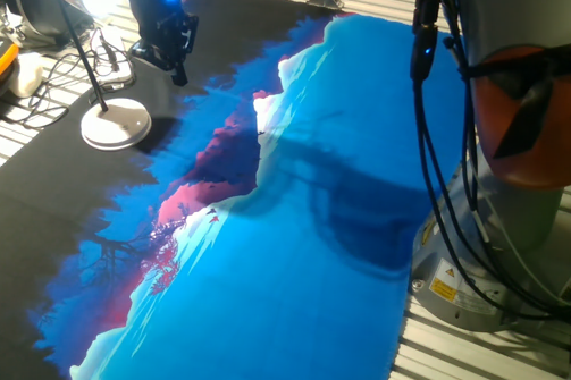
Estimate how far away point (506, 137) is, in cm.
49.9
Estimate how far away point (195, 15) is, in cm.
80.0
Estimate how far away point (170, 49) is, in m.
0.78
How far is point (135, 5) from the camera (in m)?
0.72
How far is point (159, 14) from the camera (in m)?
0.72
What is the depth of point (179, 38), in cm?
78.3
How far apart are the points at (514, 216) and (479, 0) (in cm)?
29.3
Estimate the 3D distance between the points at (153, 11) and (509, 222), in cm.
54.1
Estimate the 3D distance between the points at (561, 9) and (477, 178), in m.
0.27
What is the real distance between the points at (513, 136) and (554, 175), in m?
0.05
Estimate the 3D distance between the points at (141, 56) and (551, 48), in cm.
51.4
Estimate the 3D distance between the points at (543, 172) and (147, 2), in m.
0.53
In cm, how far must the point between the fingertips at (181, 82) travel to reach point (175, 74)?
2.8
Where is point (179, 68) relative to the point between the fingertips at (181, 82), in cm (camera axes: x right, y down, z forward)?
0.2, -1.6, -2.8
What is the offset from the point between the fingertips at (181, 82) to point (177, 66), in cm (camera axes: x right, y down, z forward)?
-0.1, -1.8, -3.3
